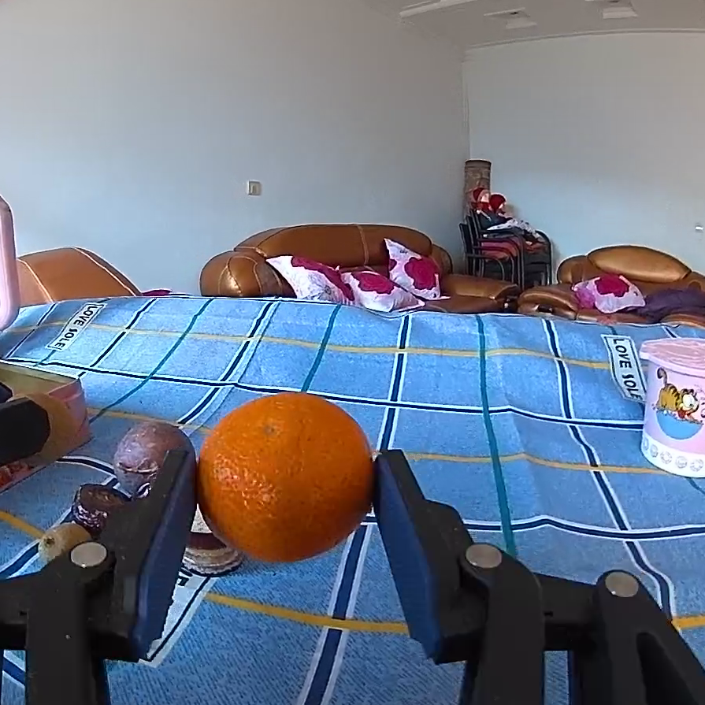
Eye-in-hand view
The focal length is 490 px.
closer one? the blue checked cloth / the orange The orange sits closer.
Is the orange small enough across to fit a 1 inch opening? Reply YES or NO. NO.
